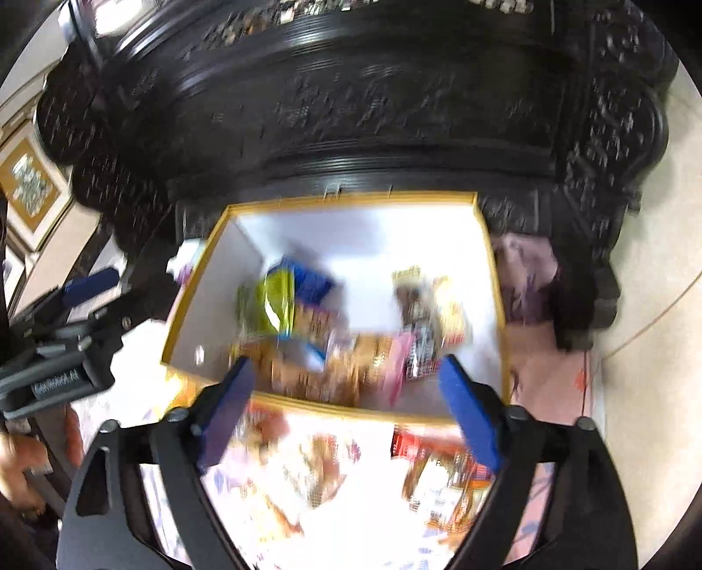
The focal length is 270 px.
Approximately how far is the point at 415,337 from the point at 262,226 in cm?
25.2

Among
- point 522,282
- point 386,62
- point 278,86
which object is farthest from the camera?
point 522,282

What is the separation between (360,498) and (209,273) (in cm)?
32.2

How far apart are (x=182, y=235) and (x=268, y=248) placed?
0.188 meters

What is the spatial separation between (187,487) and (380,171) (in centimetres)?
35.7

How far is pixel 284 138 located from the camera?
304 millimetres

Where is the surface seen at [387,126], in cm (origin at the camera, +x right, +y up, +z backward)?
(4.6, 18.7, -27.3)

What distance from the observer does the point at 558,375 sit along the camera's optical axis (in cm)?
24.7

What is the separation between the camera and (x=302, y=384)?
27.1 centimetres

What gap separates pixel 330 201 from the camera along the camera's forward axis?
30.7cm

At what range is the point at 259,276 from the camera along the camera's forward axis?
1.378ft

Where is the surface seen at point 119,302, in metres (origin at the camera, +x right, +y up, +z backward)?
(-0.107, -0.007, -0.093)

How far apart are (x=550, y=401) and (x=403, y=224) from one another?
289 millimetres

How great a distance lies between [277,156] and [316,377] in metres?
0.286

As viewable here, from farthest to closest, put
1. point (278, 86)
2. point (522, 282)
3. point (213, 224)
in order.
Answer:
point (213, 224) → point (522, 282) → point (278, 86)

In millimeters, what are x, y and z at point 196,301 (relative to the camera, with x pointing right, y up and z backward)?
(-183, -18, -289)

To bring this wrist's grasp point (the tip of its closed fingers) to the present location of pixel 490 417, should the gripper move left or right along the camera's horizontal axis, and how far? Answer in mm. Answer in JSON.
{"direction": "right", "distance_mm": 44}

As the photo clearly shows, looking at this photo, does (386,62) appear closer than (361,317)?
Yes

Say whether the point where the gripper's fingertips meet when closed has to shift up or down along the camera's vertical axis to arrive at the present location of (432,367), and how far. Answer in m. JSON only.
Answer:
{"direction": "down", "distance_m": 0.050}

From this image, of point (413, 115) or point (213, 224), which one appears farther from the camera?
point (213, 224)

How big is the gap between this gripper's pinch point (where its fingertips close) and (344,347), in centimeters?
16.7

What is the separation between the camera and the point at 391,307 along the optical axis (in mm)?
345

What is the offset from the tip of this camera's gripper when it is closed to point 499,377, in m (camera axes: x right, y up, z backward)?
(0.114, -0.033, -0.045)

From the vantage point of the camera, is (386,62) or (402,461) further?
(402,461)

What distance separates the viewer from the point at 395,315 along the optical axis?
1.104 ft

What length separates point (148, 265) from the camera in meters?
0.369

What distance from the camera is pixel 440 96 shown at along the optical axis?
0.226 metres
